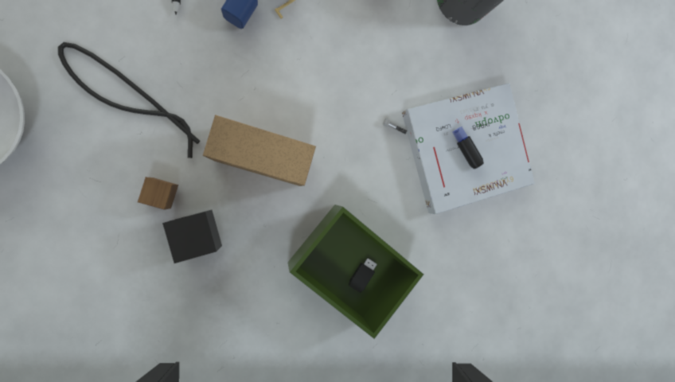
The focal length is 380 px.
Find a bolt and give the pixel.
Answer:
(394, 126)

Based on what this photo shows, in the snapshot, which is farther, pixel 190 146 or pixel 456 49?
pixel 456 49

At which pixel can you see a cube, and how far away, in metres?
[193,236], 0.410 metres

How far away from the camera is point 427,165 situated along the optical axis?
47.5 cm

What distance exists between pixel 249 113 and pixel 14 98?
0.796 ft

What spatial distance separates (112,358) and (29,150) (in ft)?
0.823

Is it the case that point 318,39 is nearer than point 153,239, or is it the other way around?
point 153,239

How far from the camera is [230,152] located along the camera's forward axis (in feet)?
1.258

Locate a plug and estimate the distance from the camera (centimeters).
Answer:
(362, 275), 47.4 centimeters

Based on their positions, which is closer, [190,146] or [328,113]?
[190,146]

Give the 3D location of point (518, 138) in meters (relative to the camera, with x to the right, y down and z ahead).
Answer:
(0.233, -0.067, 0.495)

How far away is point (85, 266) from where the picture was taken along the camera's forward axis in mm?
434

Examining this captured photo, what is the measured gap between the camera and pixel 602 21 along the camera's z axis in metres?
0.541

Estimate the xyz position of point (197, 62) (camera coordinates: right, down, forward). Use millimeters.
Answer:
(-166, -151, 453)

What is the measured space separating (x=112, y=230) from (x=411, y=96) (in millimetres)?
394

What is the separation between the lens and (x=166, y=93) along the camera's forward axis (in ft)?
1.468

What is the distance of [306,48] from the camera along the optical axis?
0.473m

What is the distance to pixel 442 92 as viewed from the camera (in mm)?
503

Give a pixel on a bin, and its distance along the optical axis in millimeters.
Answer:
(342,263), 479 millimeters

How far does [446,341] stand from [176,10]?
52.6 centimetres

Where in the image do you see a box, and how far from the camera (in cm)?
(259, 151), 38.8 cm

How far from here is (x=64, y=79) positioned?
430mm
